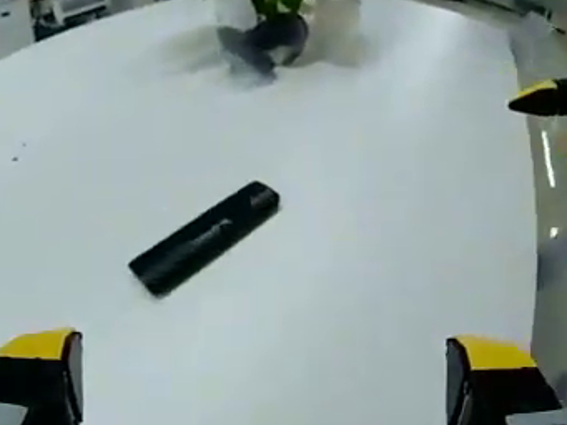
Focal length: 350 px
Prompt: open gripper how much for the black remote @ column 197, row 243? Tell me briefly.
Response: My estimate is 1.5 inches.

